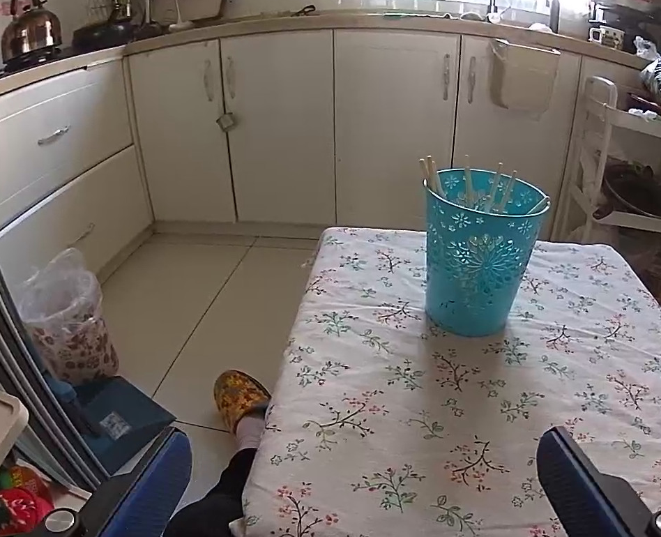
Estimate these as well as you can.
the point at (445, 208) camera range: 402 mm
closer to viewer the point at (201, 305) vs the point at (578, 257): the point at (578, 257)
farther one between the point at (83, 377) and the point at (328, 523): the point at (83, 377)
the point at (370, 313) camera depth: 508 mm
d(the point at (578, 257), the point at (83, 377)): 1102 mm
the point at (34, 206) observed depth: 1000 mm
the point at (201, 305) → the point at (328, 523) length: 1062 mm
